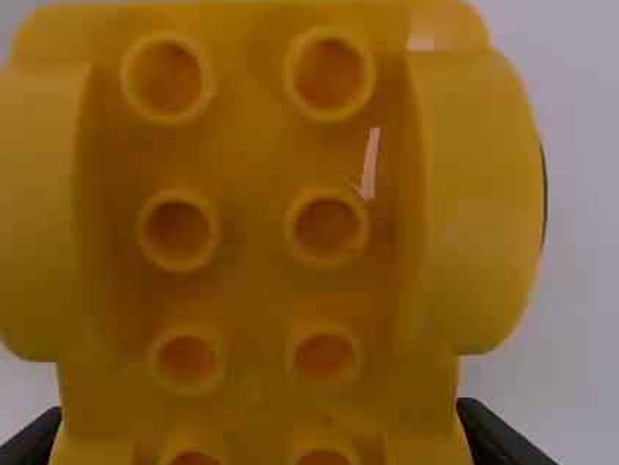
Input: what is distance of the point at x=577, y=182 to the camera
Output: 0.110 metres.
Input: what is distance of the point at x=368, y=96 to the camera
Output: 0.059 metres.
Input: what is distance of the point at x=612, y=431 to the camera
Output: 0.134 metres.
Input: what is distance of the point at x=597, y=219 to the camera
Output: 0.113 metres.
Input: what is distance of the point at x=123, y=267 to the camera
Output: 0.064 metres.
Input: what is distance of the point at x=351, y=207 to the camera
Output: 0.061 metres.
